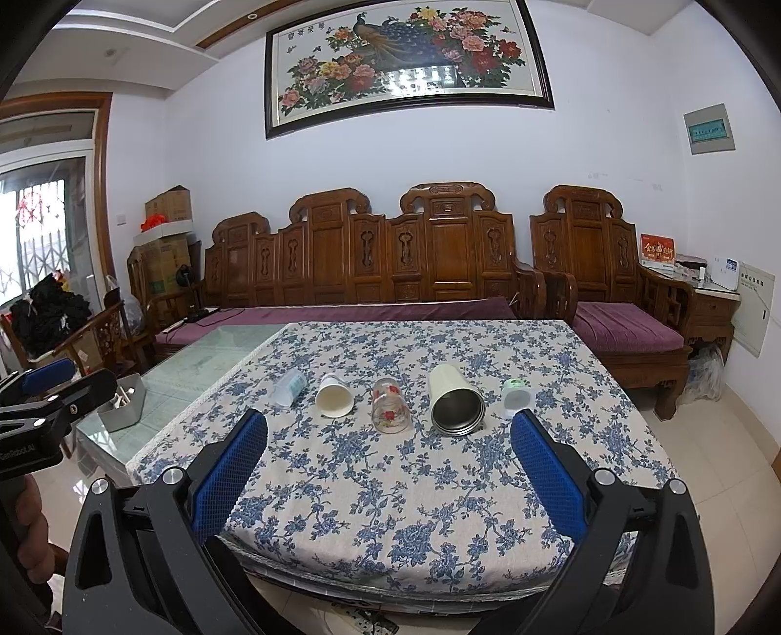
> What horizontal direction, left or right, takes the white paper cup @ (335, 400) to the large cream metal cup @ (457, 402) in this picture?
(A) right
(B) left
(A) right
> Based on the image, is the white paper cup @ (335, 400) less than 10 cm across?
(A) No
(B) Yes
(B) Yes
